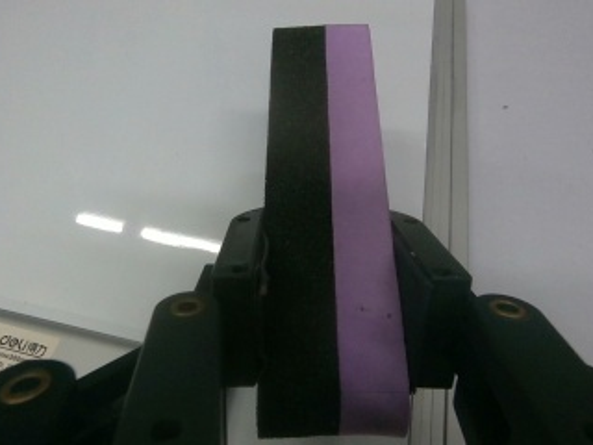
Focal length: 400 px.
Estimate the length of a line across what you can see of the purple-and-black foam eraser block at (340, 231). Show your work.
Actual span ≈ 2.8 cm
Edges: (265, 231), (390, 231)
Span in the image = 390 − 265 = 125 px
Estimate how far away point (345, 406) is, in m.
0.076
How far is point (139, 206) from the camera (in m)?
0.173
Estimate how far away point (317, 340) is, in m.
0.080
